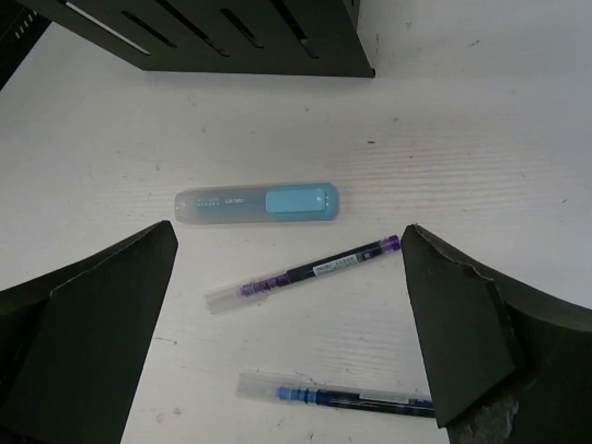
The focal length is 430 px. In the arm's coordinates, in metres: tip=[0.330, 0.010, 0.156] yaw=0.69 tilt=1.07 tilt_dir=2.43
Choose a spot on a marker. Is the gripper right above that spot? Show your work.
Marker: pixel (221, 301)
Where the gripper would land: (357, 246)
Error right in the picture ~ -0.098 m
Error up in the picture ~ -0.038 m
Picture right, in the arm's axes = (cos(yaw), sin(yaw)) = (cos(0.69), sin(0.69)) = (0.771, 0.637)
Picture up, in the arm's axes = (-sin(yaw), cos(yaw)) = (-0.637, 0.771)
Move = error right * picture right + error up * picture up = -0.098 * (0.771, 0.637) + (-0.038) * (-0.637, 0.771) = (-0.051, -0.092) m
Target = tip + move = (0.330, 0.010) + (-0.051, -0.092) = (0.279, -0.082) m
Length of the move = sqrt((-0.051)**2 + (-0.092)**2) = 0.105 m
Lined up (within 0.02 m)? 0.105 >= 0.02, so no
